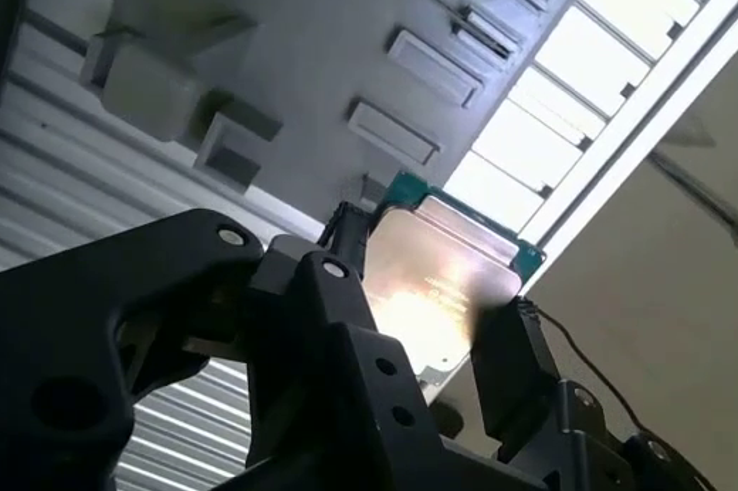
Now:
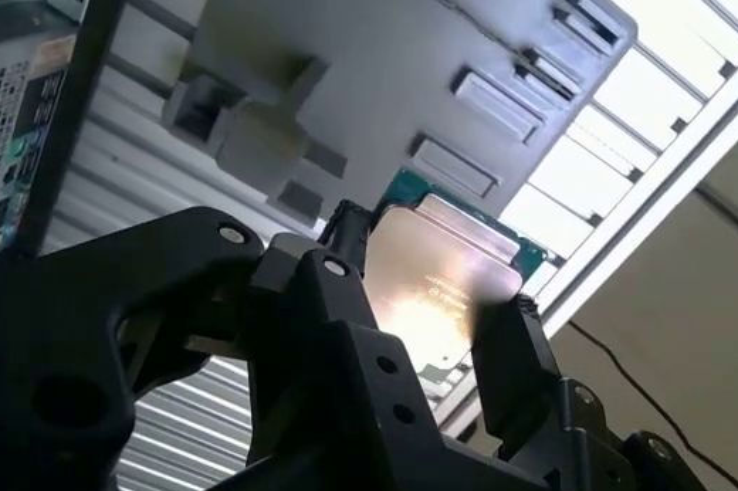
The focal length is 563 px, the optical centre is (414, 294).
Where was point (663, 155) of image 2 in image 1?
[612, 122]
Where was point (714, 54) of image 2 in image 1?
[660, 13]
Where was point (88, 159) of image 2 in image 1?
[15, 125]
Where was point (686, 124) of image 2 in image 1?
[634, 88]
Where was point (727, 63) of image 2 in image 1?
[674, 23]
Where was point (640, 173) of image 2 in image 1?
[590, 142]
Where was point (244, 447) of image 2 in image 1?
[196, 432]
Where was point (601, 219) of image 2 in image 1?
[551, 190]
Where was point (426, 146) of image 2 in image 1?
[362, 111]
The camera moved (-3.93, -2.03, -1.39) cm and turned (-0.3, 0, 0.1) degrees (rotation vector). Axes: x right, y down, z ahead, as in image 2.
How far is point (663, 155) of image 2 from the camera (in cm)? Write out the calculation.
Match in image 1: (612, 122)
Lens distortion: small
Without the rotation = (612, 122) rotated by (0.3, 0, -0.1) degrees = (612, 118)
Shift in x = 612 − 663 = -51 px
Pixels from centre = 612 − 414 = 198 px
Depth = (focal length × move right − pixels from centre × move ahead) ÷ shift = (563 × (-3.93) − 198 × (-1.39)) ÷ (-51) = (-2212.59 − (-275.22)) ÷ (-51) = -1937.37 ÷ (-51) = 38.0 cm
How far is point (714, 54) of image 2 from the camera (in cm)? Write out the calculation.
Match in image 1: (660, 13)
Lens distortion: small
Without the rotation = (660, 13) rotated by (0.3, 0, -0.1) degrees = (660, 9)
Shift in x = 660 − 714 = -54 px
Pixels from centre = 660 − 414 = 246 px
Depth = (focal length × move right − pixels from centre × move ahead) ÷ shift = (563 × (-3.93) − 246 × (-1.39)) ÷ (-54) = (-2212.59 − (-341.94)) ÷ (-54) = -1870.65 ÷ (-54) = 34.6 cm
